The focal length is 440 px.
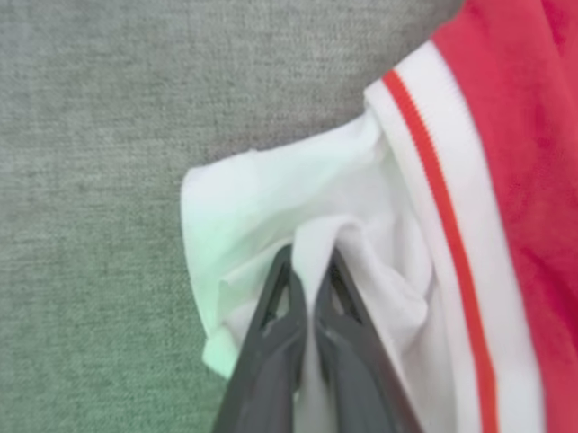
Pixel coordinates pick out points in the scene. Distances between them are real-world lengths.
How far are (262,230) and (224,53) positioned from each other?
0.04m

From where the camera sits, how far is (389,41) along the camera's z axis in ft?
0.35

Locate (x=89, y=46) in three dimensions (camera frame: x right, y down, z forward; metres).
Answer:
(-0.047, -0.040, 0.103)

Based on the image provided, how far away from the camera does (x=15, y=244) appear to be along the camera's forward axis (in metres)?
0.10

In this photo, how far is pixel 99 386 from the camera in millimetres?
108

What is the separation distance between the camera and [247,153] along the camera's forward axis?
0.10m

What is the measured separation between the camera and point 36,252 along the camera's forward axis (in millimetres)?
104

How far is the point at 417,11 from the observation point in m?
0.11

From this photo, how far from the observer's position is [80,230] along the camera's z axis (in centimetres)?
10.4

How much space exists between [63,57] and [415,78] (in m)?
0.08

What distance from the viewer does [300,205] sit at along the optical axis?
0.300ft

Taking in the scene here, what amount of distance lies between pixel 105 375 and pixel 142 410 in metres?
0.01

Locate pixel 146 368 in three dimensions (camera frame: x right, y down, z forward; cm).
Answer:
(-3.4, 3.6, 10.8)

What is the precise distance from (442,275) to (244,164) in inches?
1.90

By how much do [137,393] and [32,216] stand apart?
48 millimetres

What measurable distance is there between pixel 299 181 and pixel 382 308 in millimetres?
31

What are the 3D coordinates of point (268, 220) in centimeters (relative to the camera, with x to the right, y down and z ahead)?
(-0.4, 0.1, 9.1)

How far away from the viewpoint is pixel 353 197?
0.09 m
